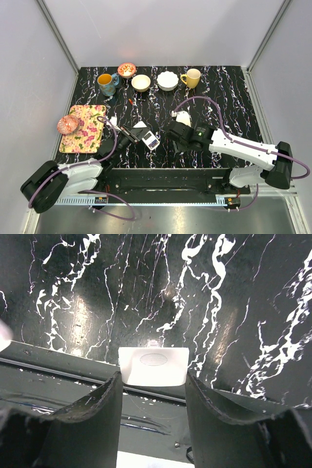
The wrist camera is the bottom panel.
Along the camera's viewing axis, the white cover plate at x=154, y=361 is 13.7 centimetres out.
